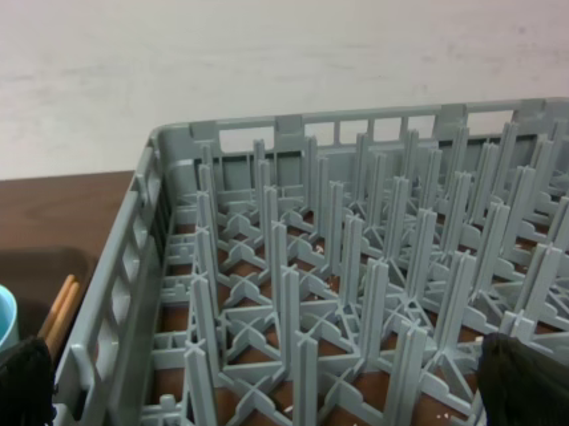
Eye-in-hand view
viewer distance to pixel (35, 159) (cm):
57.3
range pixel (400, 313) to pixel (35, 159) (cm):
51.7
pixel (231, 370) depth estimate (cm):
27.6
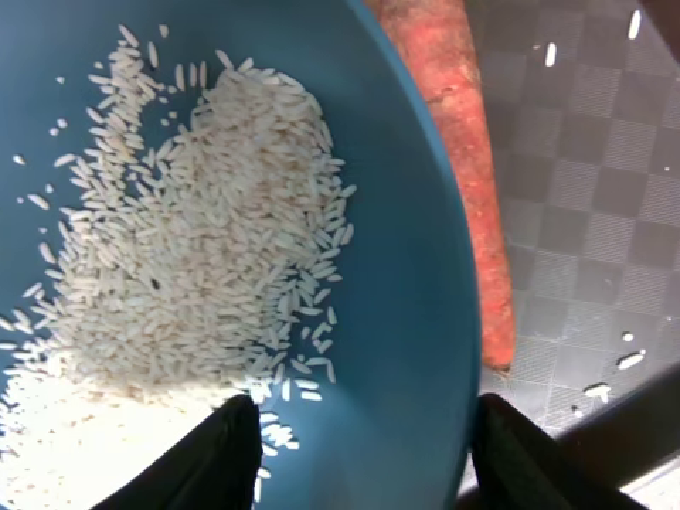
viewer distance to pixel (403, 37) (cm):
9.8
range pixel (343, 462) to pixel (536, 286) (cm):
7.2
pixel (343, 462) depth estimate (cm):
12.5
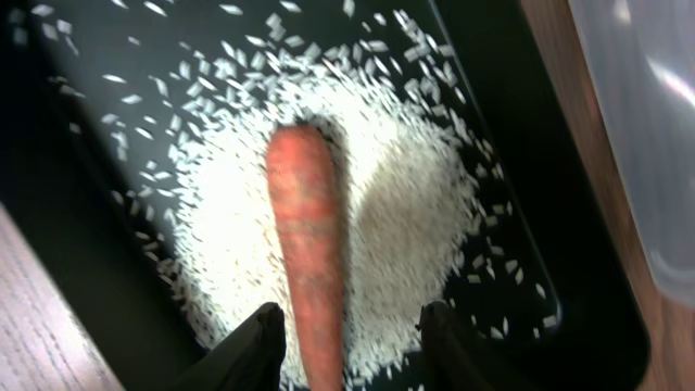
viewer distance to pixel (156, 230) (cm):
15.7
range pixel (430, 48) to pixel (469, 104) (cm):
3.1
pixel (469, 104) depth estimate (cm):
16.4
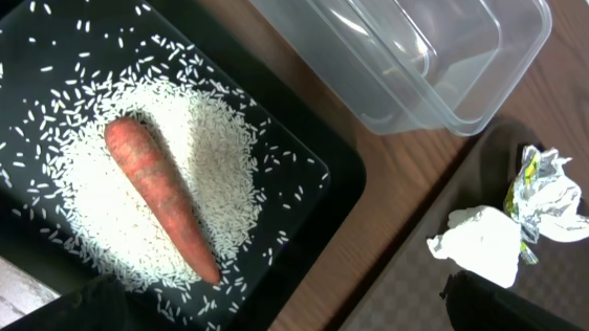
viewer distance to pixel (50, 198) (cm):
21.5
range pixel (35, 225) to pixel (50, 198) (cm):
2.0
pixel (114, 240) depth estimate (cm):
22.7
